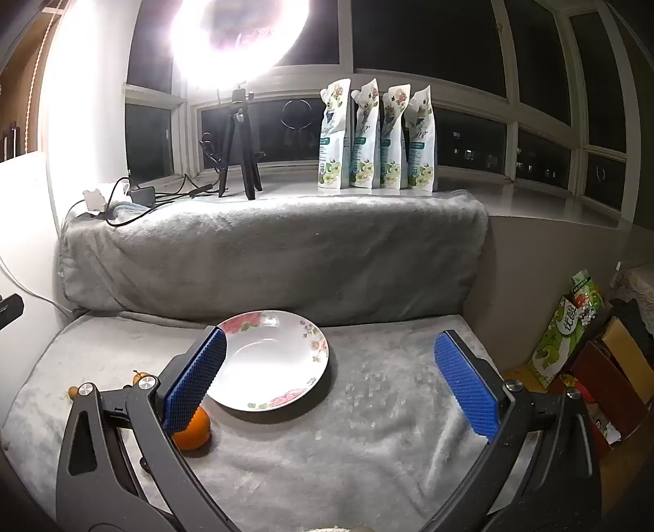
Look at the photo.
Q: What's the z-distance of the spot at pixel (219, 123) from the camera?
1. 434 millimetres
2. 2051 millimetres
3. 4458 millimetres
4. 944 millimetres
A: 4. 944 millimetres
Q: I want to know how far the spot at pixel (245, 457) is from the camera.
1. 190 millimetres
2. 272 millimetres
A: 1. 190 millimetres
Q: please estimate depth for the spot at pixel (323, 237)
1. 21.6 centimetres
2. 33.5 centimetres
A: 2. 33.5 centimetres
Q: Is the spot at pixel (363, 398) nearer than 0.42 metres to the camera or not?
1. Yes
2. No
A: 1. Yes
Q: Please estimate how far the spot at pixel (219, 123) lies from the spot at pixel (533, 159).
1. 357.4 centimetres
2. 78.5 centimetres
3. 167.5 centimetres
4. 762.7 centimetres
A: 3. 167.5 centimetres
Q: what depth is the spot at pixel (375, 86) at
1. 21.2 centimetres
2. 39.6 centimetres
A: 2. 39.6 centimetres
